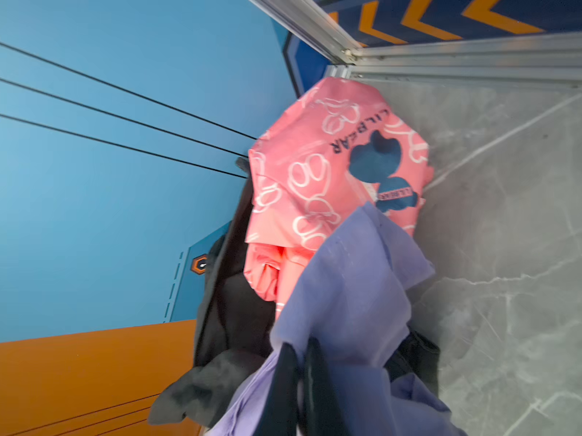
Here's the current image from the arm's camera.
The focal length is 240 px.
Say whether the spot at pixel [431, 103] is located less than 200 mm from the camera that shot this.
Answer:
nope
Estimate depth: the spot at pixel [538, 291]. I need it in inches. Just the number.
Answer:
7.5
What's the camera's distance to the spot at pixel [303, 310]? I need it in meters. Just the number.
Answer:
0.088
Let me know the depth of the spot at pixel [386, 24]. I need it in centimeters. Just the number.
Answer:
33.8
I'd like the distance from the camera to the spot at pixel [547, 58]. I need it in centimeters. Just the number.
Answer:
22.7
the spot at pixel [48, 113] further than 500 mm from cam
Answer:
nope
